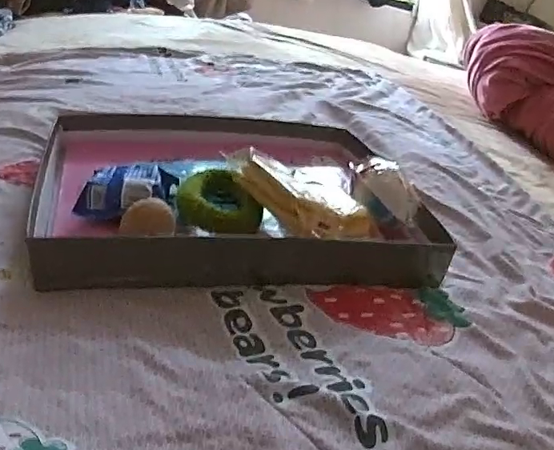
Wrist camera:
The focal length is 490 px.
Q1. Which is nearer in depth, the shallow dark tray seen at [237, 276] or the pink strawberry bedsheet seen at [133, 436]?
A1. pink strawberry bedsheet

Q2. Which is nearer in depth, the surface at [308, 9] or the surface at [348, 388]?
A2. surface at [348, 388]

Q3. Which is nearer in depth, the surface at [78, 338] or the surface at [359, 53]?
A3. surface at [78, 338]

